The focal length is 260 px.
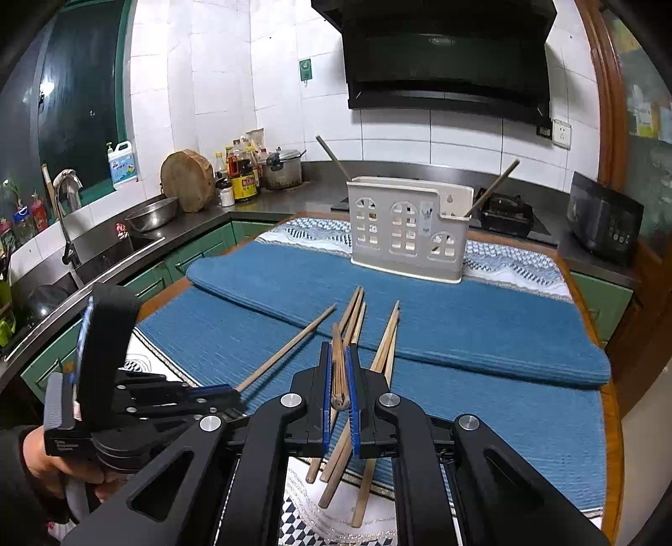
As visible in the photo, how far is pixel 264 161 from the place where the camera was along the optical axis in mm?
1110

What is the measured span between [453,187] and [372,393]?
36.8 cm

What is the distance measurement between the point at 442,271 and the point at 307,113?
3.894 ft

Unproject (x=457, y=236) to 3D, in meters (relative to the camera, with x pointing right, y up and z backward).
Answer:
(0.176, 0.071, -0.338)

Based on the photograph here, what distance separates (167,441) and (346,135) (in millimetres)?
1310

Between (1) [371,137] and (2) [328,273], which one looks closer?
(2) [328,273]

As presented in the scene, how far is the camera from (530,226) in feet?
2.17

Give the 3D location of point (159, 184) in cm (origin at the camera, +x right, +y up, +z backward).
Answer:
(-93.1, 54.2, -106.7)

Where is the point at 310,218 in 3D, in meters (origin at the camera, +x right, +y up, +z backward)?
(-0.066, 0.183, -0.686)

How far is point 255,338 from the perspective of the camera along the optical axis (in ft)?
1.04

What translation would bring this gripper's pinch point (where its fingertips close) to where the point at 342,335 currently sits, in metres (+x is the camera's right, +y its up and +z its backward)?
(0.008, -0.022, -0.173)

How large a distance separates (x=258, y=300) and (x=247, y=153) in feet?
3.15

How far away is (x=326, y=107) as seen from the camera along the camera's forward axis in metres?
1.06

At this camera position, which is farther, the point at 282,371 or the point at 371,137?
the point at 371,137

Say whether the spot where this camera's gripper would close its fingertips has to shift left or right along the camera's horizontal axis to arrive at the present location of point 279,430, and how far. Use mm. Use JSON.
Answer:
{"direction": "left", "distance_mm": 17}

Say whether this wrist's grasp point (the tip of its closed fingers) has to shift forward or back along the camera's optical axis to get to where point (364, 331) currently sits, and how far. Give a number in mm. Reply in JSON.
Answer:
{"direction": "forward", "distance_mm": 176}

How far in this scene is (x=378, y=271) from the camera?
0.42 m

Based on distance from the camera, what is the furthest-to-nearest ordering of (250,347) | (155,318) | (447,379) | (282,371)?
(155,318), (250,347), (282,371), (447,379)

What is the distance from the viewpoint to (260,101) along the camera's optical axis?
1.17 m

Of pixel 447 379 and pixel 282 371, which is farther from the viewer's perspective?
pixel 282 371

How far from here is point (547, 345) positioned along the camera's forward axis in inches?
9.26

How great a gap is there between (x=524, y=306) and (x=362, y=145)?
107.7cm

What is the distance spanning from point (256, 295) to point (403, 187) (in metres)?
0.27

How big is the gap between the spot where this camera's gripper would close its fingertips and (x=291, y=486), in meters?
0.14

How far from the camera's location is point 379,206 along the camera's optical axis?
1.213 feet

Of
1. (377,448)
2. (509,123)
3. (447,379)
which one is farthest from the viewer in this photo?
(509,123)

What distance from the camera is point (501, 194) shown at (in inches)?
32.16
